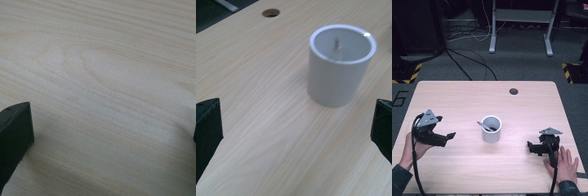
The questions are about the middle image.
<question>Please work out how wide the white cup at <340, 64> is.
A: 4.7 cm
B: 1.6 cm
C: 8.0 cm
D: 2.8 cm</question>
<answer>C</answer>
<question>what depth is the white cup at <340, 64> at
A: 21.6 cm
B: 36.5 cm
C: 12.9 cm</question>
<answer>A</answer>
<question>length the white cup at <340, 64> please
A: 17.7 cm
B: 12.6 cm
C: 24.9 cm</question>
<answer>B</answer>
